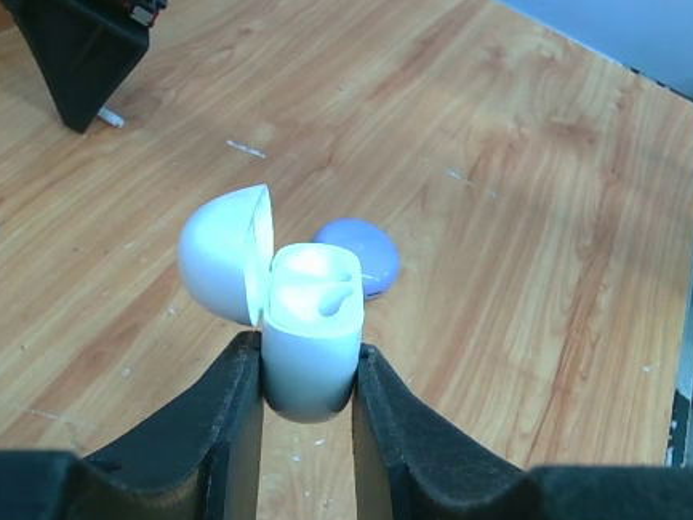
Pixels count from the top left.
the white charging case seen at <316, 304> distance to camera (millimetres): 125
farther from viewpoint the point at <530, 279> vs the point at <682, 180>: point at <682, 180>
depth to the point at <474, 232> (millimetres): 406
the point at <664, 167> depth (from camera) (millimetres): 530
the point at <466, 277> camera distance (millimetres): 378
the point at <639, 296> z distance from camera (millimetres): 414
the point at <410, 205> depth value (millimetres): 404
